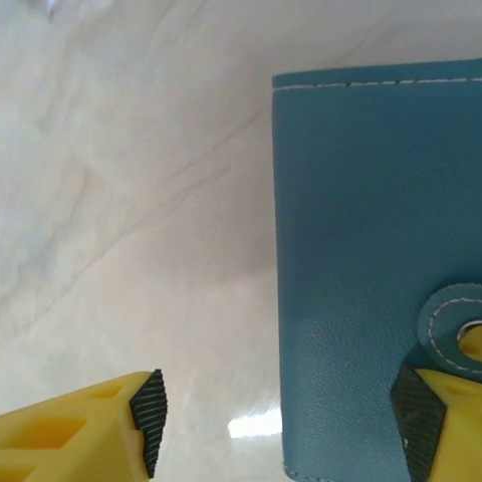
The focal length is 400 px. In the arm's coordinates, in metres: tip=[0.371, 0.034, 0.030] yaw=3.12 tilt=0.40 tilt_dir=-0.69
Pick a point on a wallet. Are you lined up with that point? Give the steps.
Wallet: pixel (438, 185)
Spot straight below the gripper: (289, 374)
Error right in the image ≈ 0.032 m
Error up in the image ≈ 0.048 m
Image right, in the arm's axes = (cos(yaw), sin(yaw)) = (cos(3.12), sin(3.12)) = (-1.000, 0.022)
Image up, in the arm's axes = (-sin(yaw), cos(yaw)) = (-0.022, -1.000)
Move = error right × image right + error up × image up = 0.032 × (-1.000, 0.022) + 0.048 × (-0.022, -1.000) = (-0.033, -0.047) m
Target = tip + move = (0.371, 0.034) + (-0.033, -0.047) = (0.338, -0.013) m
Distance to move = √((-0.033)² + (-0.047)²) = 0.057 m
Lined up (within 0.02 m)? 0.057 ≥ 0.02, so no
